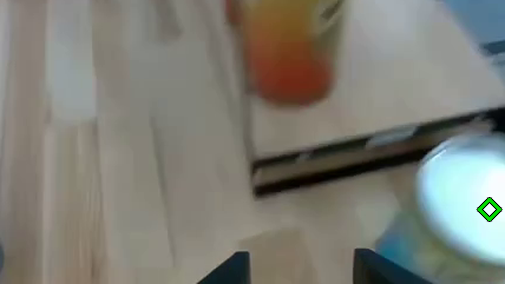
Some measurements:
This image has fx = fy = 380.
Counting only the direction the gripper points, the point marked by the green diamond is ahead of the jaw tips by 5.8cm.
